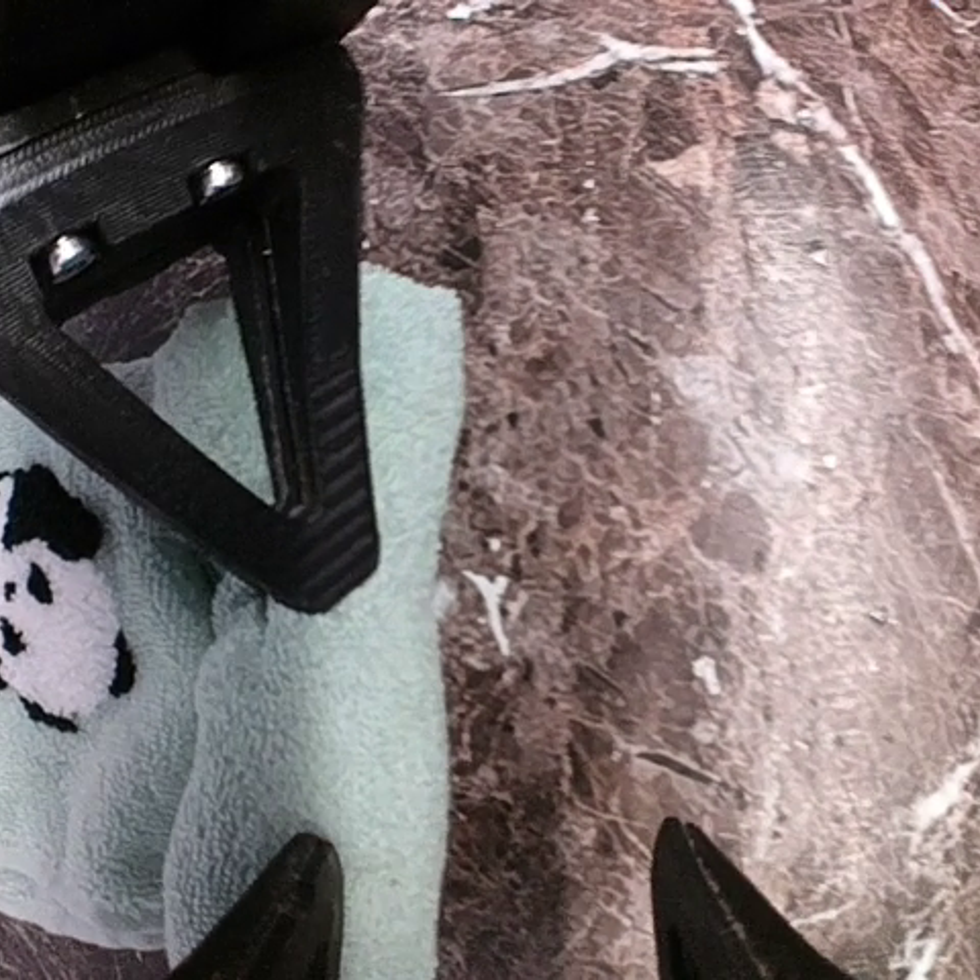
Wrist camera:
gripper-frame up/down to the pale mint-green towel near <274, 723>: Up 0.6 inches
the pale mint-green towel near <274, 723> approach depth from fingertips: 0.5 inches
gripper move toward the fuzzy black-and-white motif near <37, 627>: Left 3.8 inches, up 0.4 inches and forward 1.6 inches
lateral move to align with the pale mint-green towel near <274, 723>: Left 1.3 inches
